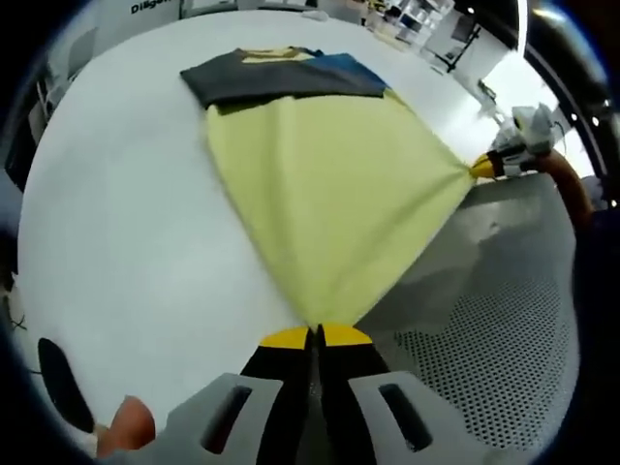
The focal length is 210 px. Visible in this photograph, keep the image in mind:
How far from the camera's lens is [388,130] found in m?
0.256

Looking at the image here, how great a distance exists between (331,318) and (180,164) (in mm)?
183

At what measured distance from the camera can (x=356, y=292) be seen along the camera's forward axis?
15.5cm

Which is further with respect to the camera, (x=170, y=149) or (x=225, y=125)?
(x=225, y=125)

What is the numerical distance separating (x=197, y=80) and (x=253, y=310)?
292mm

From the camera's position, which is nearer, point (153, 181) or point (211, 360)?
point (211, 360)

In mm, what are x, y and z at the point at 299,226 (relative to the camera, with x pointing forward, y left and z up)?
(159, 11, 4)

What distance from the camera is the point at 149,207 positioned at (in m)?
0.131

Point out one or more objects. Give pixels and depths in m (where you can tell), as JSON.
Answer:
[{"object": "white table", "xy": [126, 223]}, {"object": "yellow garment", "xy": [329, 194], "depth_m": 0.181}]

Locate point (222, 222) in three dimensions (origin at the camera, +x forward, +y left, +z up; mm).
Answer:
(146, 70, 7)

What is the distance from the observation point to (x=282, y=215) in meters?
0.160

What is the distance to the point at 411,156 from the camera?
24.5 centimetres

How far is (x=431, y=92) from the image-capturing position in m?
0.469

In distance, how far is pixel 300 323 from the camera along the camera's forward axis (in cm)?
13.6

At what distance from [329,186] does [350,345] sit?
13.7cm

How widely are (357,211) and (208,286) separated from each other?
13.7 cm

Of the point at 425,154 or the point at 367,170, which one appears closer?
the point at 367,170

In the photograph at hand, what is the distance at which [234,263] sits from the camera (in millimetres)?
139
